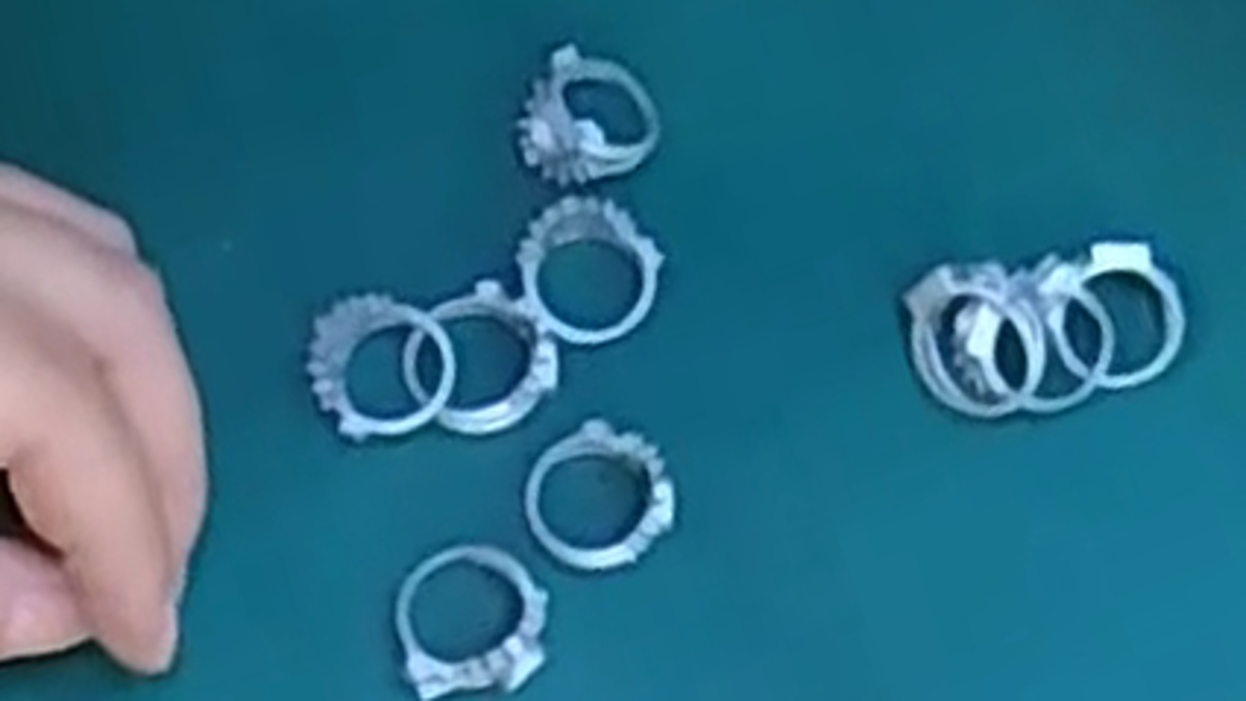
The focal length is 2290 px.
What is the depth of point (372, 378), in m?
0.348
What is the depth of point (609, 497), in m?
0.340
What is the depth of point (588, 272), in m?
0.355
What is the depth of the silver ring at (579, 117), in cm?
37.0
